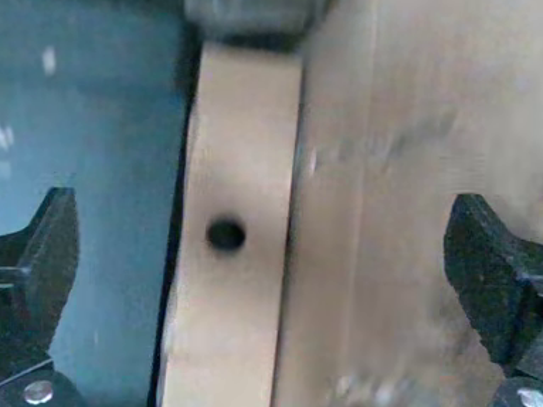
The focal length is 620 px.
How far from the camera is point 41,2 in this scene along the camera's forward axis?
11.60 inches

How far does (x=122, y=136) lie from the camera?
1.055 feet

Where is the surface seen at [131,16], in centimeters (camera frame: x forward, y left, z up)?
(30.6, 7.2, 9.5)

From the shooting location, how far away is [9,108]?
1.014 feet

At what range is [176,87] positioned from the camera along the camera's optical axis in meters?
0.320

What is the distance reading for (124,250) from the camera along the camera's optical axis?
1.066 feet

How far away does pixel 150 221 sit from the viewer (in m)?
0.327

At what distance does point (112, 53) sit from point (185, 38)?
3.8 centimetres

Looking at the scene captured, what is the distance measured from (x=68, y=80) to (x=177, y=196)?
3.27 inches

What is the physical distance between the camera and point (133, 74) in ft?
1.023

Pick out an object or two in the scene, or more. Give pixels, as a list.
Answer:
- box [231, 257]

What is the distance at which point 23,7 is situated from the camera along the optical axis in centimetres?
29.3

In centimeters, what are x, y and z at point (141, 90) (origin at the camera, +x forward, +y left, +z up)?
(31.9, 6.9, 6.0)
